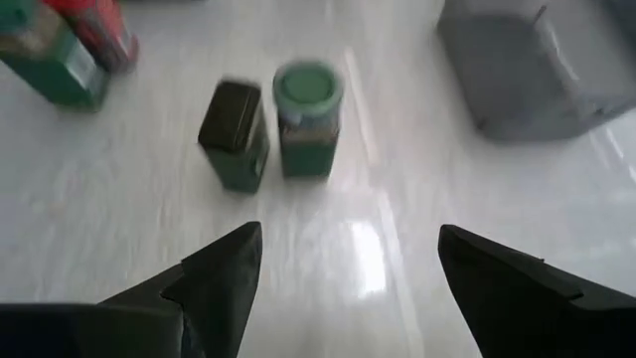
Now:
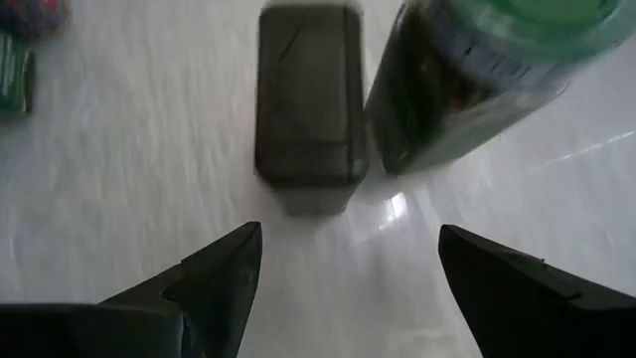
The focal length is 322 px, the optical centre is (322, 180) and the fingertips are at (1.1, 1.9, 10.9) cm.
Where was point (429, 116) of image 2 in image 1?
[284, 138]
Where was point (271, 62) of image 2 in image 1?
[216, 103]
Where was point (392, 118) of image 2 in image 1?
[280, 151]
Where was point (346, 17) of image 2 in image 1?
[252, 91]
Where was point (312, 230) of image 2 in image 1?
[235, 203]
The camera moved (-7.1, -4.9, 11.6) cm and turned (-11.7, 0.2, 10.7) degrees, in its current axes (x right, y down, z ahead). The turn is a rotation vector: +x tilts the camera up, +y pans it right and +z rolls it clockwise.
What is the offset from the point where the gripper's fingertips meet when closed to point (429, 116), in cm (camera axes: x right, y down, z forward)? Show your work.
Same point in image 1: (284, 138)
Lens distortion: small
Without the rotation = (284, 138) rotated by (11.7, -0.2, -10.7) degrees = (267, 77)
Parallax in x = 267 − 429 = -162 px
Pixels from centre = 267 − 322 = -55 px
Depth = (focal length × move right − pixels from centre × move ahead) ÷ parallax = (322 × (-7.1) − (-55) × 11.6) ÷ (-162) = (-2286.2 − (-638)) ÷ (-162) = -1648.2 ÷ (-162) = 10.2 cm
Right of the camera = (x − centre x) × depth ÷ focal length = (429 − 322) × 10.2 ÷ 322 = 3.4 cm
Down from the camera = (y − centre y) × depth ÷ focal length = (116 − 180) × 10.2 ÷ 322 = -2.0 cm
From the fingertips = (right, down, depth) − fingertips = (3.4, -2.0, 10.2) − (1.1, 1.9, 10.9) = (2.3, -3.9, -0.7) cm
Between the fingers? no
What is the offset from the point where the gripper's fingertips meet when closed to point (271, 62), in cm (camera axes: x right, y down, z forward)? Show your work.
Same point in image 1: (216, 103)
Lens distortion: small
Without the rotation = (216, 103) rotated by (11.7, -0.2, -10.7) degrees = (188, 53)
Parallax in x = 188 − 271 = -83 px
Pixels from centre = 188 − 322 = -134 px
Depth = (focal length × move right − pixels from centre × move ahead) ÷ parallax = (322 × (-7.1) − (-134) × 11.6) ÷ (-83) = (-2286.2 − (-1554.4)) ÷ (-83) = -731.8 ÷ (-83) = 8.8 cm
Right of the camera = (x − centre x) × depth ÷ focal length = (271 − 322) × 8.8 ÷ 322 = -1.4 cm
Down from the camera = (y − centre y) × depth ÷ focal length = (62 − 180) × 8.8 ÷ 322 = -3.2 cm
From the fingertips = (right, down, depth) − fingertips = (-1.4, -3.2, 8.8) − (1.1, 1.9, 10.9) = (-2.5, -5.1, -2.1) cm
Between the fingers? no
